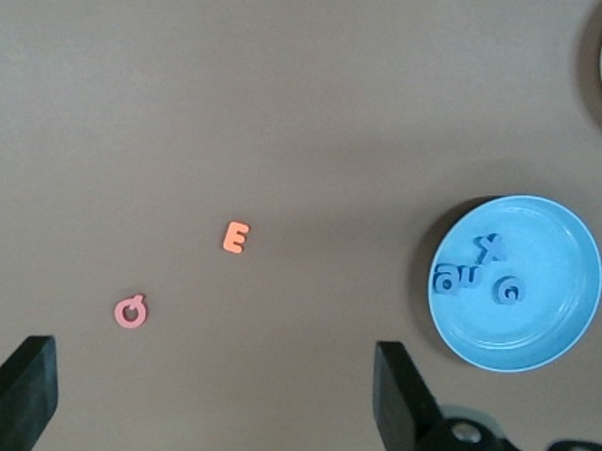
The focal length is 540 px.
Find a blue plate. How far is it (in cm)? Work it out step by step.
Pixel: (559, 310)
Endpoints: (515, 196), (515, 372)
Span in the image = 372 - 196 = 176 px
True span ≈ 19.8 cm
Distance from the camera = focal length · true span / span in the image = 540 · 19.8 / 176 = 60.8 cm
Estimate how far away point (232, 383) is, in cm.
60.2
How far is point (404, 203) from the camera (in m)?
0.596
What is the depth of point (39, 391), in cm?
13.9
